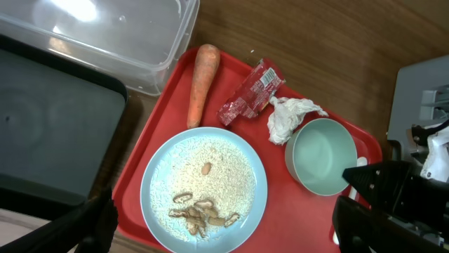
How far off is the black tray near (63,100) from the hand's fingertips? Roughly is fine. Approx. 315 mm.
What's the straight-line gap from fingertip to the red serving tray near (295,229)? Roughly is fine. Approx. 334 mm.
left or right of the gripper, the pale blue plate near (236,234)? Right.
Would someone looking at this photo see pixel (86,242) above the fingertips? No.
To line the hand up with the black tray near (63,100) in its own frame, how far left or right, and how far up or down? 221 mm to the left; 31 mm down.
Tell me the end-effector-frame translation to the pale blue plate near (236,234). 17 mm to the right; 222 mm down; 164 mm forward.
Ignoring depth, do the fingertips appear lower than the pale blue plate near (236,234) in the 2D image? No.
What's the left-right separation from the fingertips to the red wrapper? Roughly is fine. 35 mm to the right.
